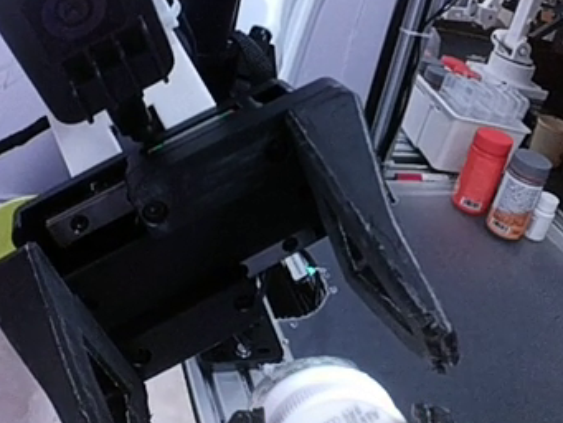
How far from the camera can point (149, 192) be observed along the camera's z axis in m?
0.160

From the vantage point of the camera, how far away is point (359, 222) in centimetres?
13.7

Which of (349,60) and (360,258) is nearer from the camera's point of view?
(360,258)

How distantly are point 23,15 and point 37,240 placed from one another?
7.7 cm

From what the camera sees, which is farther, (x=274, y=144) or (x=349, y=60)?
(x=349, y=60)

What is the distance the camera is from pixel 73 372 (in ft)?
0.414

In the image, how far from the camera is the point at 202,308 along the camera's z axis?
182 millimetres

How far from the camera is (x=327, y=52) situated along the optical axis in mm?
668

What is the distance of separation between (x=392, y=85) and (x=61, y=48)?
616 mm

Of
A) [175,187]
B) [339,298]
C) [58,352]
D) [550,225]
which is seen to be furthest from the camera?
[550,225]

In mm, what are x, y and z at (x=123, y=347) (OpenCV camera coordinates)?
(-50, 43, 178)

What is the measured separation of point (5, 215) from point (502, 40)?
112.2 centimetres

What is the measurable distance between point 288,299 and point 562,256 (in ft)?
1.255

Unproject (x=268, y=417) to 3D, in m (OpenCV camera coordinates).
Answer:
(-0.003, 0.034, 0.092)

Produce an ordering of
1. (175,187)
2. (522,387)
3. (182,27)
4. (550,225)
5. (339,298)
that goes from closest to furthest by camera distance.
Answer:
(175,187) → (182,27) → (522,387) → (339,298) → (550,225)

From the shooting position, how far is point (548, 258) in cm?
68.2

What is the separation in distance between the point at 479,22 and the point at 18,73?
0.957 meters

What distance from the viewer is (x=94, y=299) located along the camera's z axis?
174 millimetres

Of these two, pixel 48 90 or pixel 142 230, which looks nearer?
pixel 48 90

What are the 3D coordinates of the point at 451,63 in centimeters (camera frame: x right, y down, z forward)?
(29.2, -25.2, 95.1)

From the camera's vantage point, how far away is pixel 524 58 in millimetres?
1197

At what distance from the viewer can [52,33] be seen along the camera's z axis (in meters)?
0.120

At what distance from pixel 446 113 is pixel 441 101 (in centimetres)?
2.4
